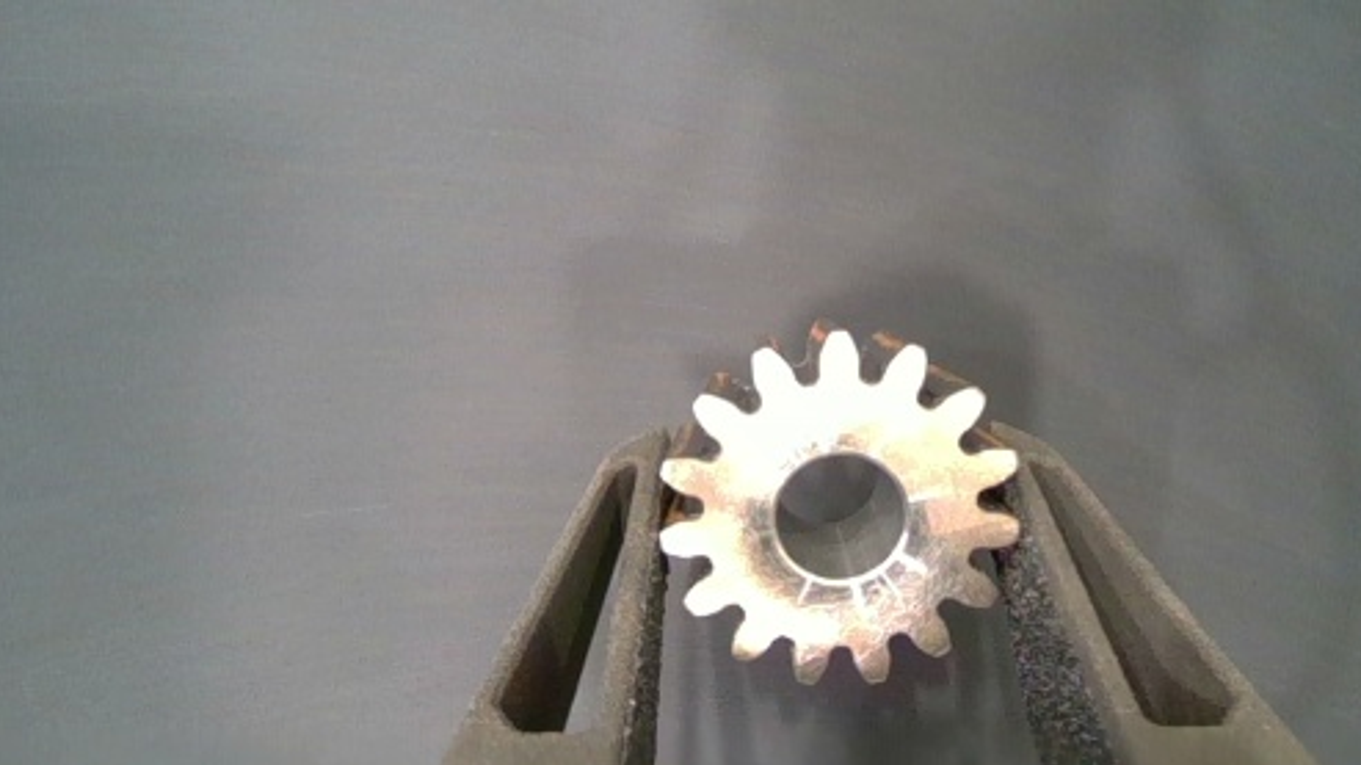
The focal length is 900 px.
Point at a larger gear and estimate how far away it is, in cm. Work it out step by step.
Pixel: (799, 550)
Endpoints: (839, 332), (839, 644)
Apparent span = 644 - 332 = 312 px
Physical span ≈ 3.6 cm
Depth = focal length * physical span / apparent span = 900 * 3.6 / 312 = 10.4 cm
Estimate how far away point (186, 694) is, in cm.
18.3
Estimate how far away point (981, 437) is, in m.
0.105
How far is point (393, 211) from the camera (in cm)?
16.6
